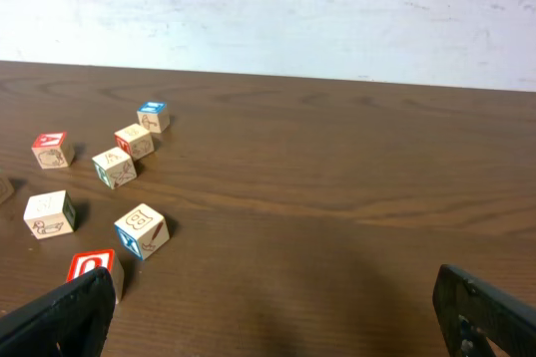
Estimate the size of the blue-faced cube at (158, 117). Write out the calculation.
True span ≈ 3.8 cm
Endpoints: (138, 117), (169, 117)
Apparent span = 169 - 138 = 31 px
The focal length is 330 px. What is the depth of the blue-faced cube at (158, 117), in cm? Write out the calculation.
Distance = focal length × true span / apparent span = 330 × 3.8 / 31 = 40.5 cm
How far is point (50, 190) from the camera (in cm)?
34.2
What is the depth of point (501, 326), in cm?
6.8
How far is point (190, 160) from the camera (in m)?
0.387
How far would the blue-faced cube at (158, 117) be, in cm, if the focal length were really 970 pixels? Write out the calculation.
Distance = focal length × true span / apparent span = 970 × 3.8 / 31 = 118.9 cm
